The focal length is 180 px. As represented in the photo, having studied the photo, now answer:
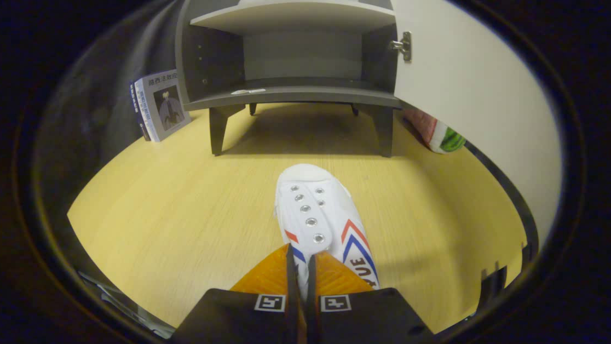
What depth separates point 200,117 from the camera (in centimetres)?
55.5

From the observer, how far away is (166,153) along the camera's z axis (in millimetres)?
359

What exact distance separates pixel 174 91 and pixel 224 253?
593mm

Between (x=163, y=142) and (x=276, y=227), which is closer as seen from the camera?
(x=276, y=227)

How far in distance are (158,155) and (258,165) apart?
0.306 meters

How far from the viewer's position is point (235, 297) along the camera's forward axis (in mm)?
60

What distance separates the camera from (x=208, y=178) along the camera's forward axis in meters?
0.279

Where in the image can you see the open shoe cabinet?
[292,91]

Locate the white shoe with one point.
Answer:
(317, 219)

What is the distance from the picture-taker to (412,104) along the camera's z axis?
18.9cm

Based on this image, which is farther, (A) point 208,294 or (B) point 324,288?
(B) point 324,288

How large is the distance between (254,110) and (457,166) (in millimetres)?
595

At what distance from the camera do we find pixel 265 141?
377 millimetres

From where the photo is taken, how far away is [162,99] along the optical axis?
0.378 meters

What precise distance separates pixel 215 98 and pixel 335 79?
30.1cm

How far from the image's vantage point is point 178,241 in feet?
0.574

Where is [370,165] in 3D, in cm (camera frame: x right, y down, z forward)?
(11.6, -1.4, 30.7)

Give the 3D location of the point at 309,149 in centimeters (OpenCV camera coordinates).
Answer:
(0.8, -5.1, 35.1)

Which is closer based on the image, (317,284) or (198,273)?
(317,284)
